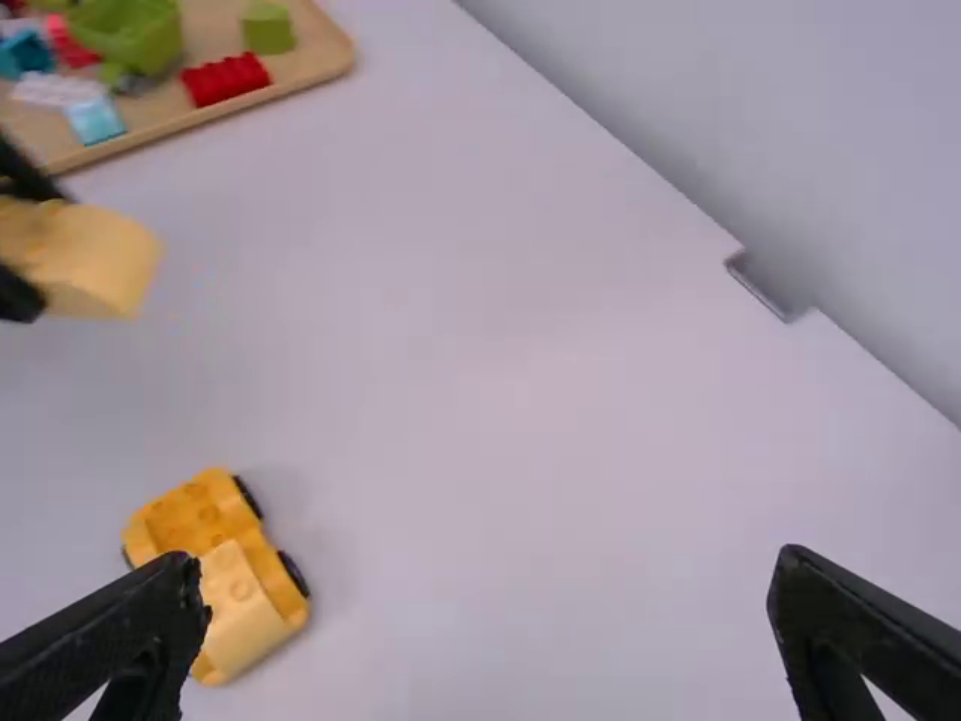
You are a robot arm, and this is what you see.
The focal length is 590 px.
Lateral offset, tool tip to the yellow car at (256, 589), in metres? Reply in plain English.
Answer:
For the fingers to line up with the yellow car at (256, 589), the hand should shift 0.102 metres left.
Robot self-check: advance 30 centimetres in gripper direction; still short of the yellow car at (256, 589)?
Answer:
No.
